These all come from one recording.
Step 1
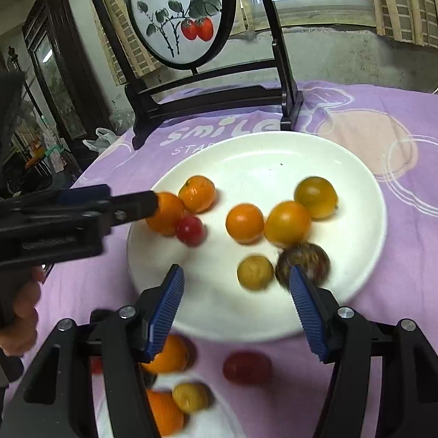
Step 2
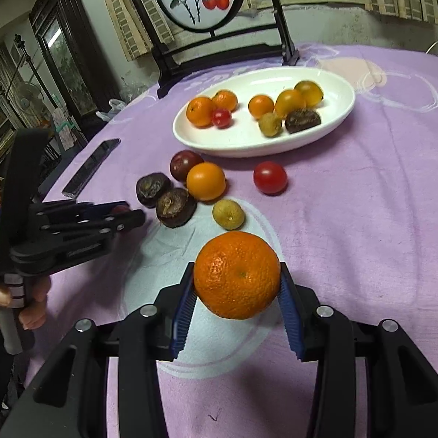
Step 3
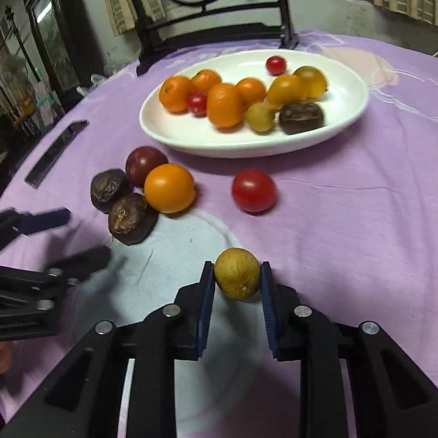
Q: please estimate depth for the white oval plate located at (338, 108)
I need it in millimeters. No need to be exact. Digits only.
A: 205
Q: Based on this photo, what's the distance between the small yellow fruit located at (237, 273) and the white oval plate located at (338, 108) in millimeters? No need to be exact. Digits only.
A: 201
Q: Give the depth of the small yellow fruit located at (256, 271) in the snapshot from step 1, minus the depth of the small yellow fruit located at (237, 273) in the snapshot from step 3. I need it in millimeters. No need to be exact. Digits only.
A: 57
